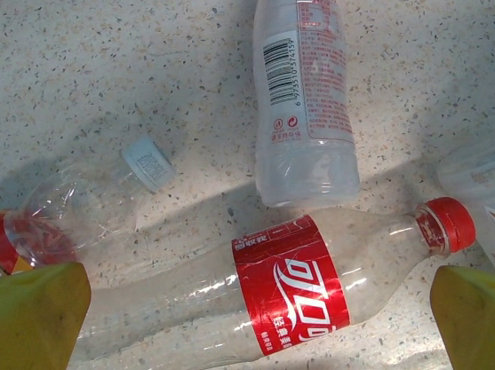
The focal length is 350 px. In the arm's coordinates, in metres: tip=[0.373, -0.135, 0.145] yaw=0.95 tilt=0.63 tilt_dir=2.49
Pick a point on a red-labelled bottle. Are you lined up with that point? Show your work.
Red-labelled bottle: pixel (290, 285)
Going straight down, the gripper lands at: (256, 251)
Offset right in the image ≈ 0.015 m
Offset up in the image ≈ -0.014 m
Image right, in the arm's axes = (cos(yaw), sin(yaw)) = (cos(0.95), sin(0.95)) = (0.582, 0.813)
Image up, in the arm's axes = (-sin(yaw), cos(yaw)) = (-0.813, 0.582)
Move = offset right * image right + offset up * image up = 0.015 * (0.582, 0.813) + (-0.014) * (-0.813, 0.582) = (0.020, 0.004) m
New position = tip + move = (0.373, -0.135) + (0.020, 0.004) = (0.393, -0.131) m
Length of the move = sqrt(0.020^2 + 0.004^2) = 0.02040 m
Lined up (within 0.02 m)? 0.02040 >= 0.02, so no
